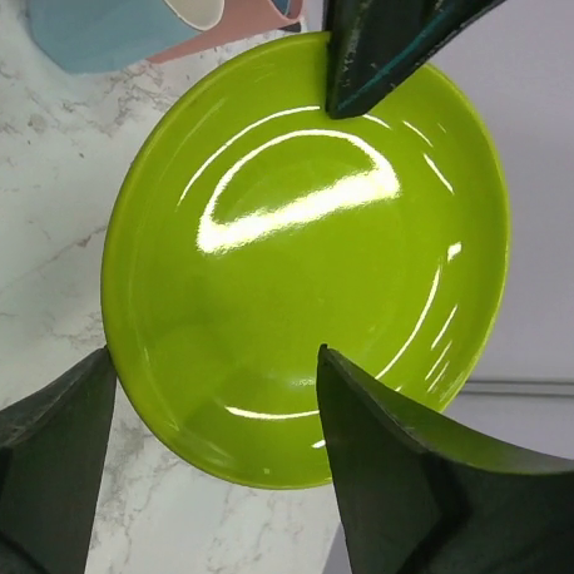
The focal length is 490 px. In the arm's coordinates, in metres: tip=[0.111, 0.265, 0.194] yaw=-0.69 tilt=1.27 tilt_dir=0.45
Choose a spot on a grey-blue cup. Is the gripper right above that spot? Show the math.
Grey-blue cup: at (105, 21)
Spot straight below the gripper: (175, 362)
Error right in the picture: about 0.041 m (measured in the arm's xy plane; from this camera angle, the point appears left of the landing spot)
Error up in the picture: about 0.201 m
Picture right, in the arm's axes = (cos(yaw), sin(yaw)) = (cos(-0.69), sin(-0.69)) = (0.771, -0.637)
Picture up, in the arm's axes = (-sin(yaw), cos(yaw)) = (0.637, 0.771)
Move = error right * picture right + error up * picture up = 0.041 * (0.771, -0.637) + 0.201 * (0.637, 0.771) = (0.160, 0.129) m
New position = tip + move = (0.111, 0.265) + (0.160, 0.129) = (0.271, 0.394) m
Distance to move = sqrt(0.160^2 + 0.129^2) = 0.206 m
Lined up (within 0.02 m)? 0.206 >= 0.02, so no
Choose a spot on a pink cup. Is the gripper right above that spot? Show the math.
Pink cup: at (245, 28)
Spot straight below the gripper: (175, 362)
Error right in the picture: about 0.144 m
Error up in the picture: about 0.250 m
Picture right, in the arm's axes = (cos(yaw), sin(yaw)) = (cos(-0.69), sin(-0.69)) = (0.771, -0.637)
Picture up, in the arm's axes = (-sin(yaw), cos(yaw)) = (0.637, 0.771)
Move = error right * picture right + error up * picture up = 0.144 * (0.771, -0.637) + 0.250 * (0.637, 0.771) = (0.270, 0.101) m
New position = tip + move = (0.111, 0.265) + (0.270, 0.101) = (0.381, 0.366) m
Distance to move = sqrt(0.270^2 + 0.101^2) = 0.288 m
Lined up (within 0.02 m)? 0.288 >= 0.02, so no
